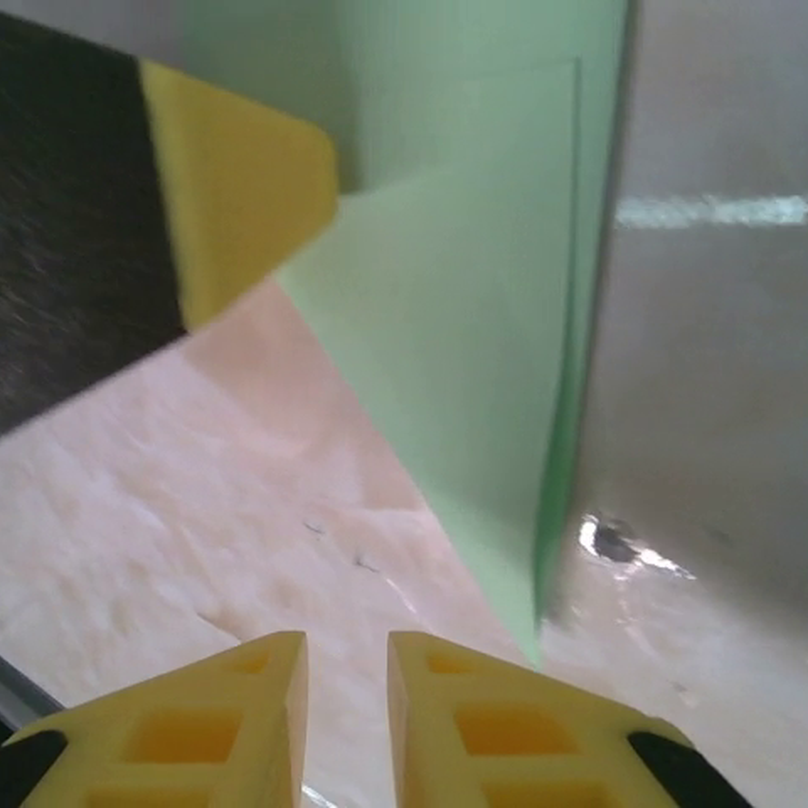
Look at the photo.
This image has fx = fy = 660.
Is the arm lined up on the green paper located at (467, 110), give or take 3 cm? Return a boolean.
False
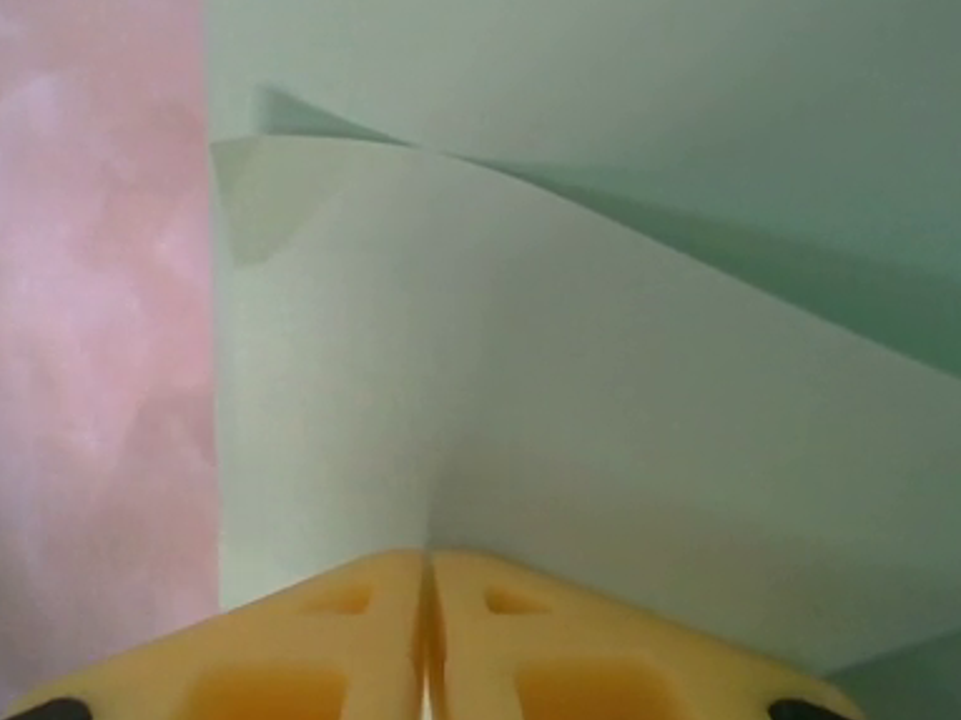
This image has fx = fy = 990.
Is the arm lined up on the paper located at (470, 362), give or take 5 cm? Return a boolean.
True
